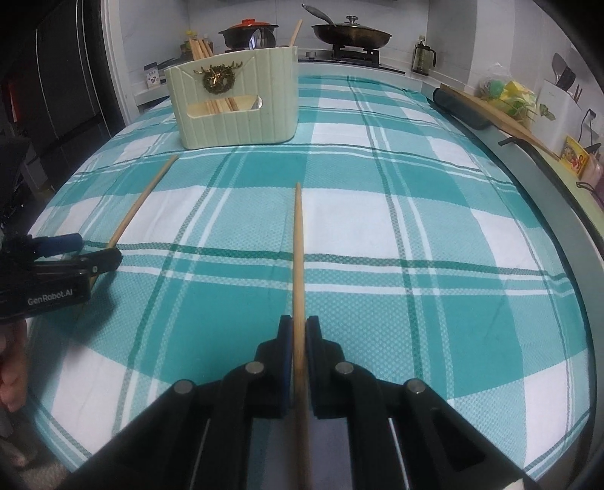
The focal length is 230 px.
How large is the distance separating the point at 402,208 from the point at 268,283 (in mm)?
132

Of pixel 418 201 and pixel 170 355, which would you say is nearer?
pixel 170 355

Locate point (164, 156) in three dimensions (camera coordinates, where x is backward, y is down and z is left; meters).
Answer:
(-0.262, -0.146, 0.186)

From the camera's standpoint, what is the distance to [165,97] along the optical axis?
575 mm

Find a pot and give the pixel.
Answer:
(248, 34)

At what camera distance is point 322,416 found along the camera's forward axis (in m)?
0.06

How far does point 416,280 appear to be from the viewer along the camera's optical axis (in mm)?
142

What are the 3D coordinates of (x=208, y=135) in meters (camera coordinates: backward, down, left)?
(-0.246, -0.158, 0.112)

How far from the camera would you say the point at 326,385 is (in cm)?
7.0

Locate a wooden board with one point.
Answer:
(495,112)

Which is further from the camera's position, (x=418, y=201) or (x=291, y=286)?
(x=418, y=201)

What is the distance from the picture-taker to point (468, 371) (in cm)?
10.0

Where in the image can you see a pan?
[350, 34]

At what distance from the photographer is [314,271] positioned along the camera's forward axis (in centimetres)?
14.8

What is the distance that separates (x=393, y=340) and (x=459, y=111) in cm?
52.5

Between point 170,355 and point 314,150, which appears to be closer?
point 170,355

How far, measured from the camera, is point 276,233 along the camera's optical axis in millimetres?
168

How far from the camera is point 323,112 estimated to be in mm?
333

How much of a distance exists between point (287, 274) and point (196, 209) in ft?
0.35

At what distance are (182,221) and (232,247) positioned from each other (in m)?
0.06
